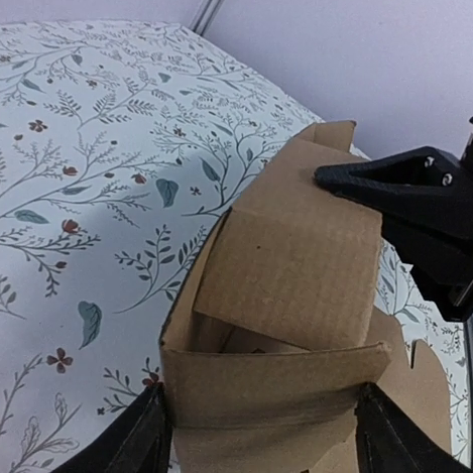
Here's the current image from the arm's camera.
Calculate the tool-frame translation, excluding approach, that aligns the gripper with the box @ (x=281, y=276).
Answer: right 0.6 centimetres, up 2.7 centimetres
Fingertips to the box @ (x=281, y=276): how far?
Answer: about 3.9 centimetres
